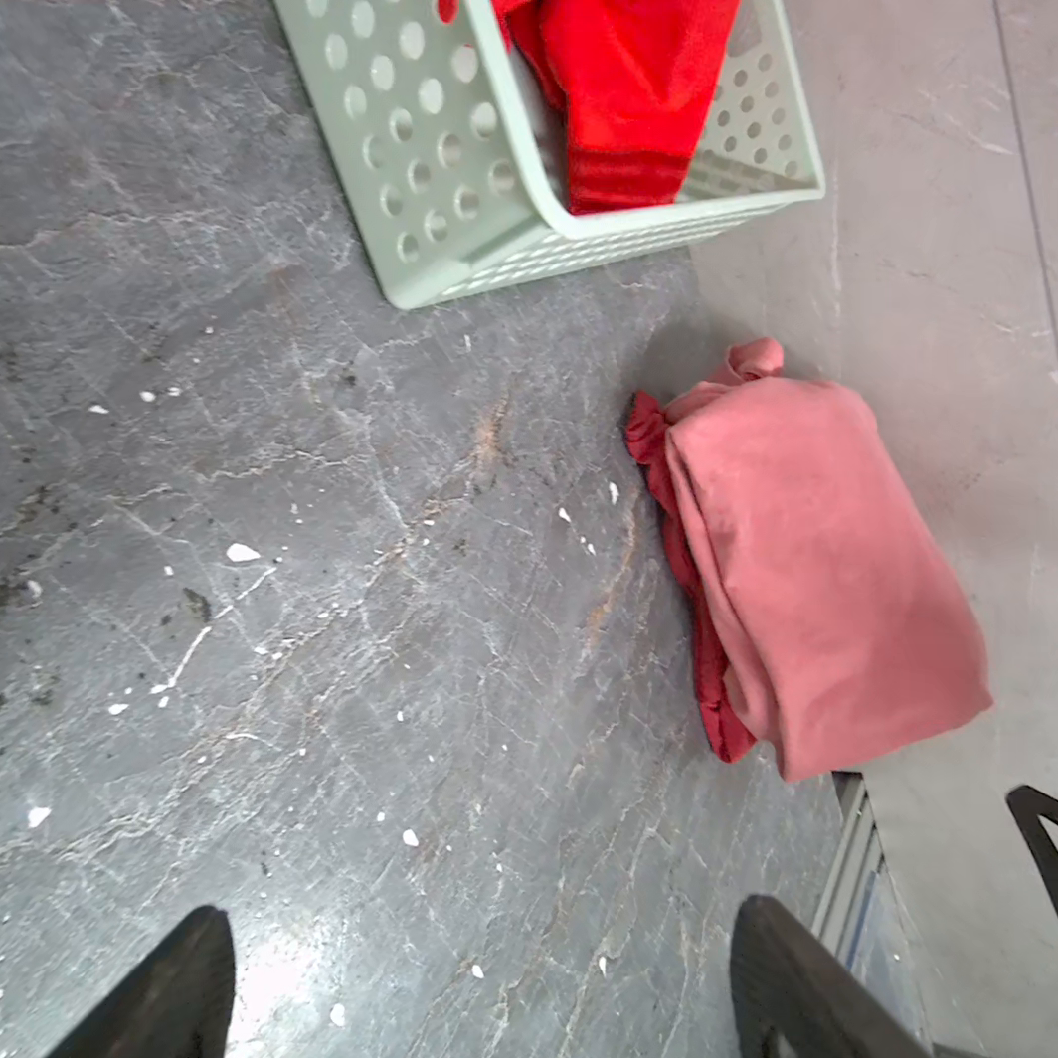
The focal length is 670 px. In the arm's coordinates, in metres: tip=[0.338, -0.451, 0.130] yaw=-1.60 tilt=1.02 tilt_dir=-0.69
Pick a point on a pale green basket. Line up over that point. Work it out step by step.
Pale green basket: at (450, 171)
Where the gripper would land: (483, 954)
Offset right in the picture: about 0.038 m (as if seen from straight overhead; perspective puts the point's pixel left of the landing spot)
Offset up in the picture: about 0.188 m
Picture right, in the arm's axes = (cos(yaw), sin(yaw)) = (cos(-1.60), sin(-1.60)) = (-0.029, -1.000)
Picture up, in the arm's axes = (-sin(yaw), cos(yaw)) = (1.000, -0.029)
Move = offset right * picture right + offset up * picture up = 0.038 * (-0.029, -1.000) + 0.188 * (1.000, -0.029) = (0.187, -0.043) m
Target = tip + move = (0.338, -0.451) + (0.187, -0.043) = (0.525, -0.494) m
Distance to move = sqrt(0.187^2 + (-0.043)^2) = 0.192 m
Lined up already (within 0.02 m)? 0.192 >= 0.02, so no
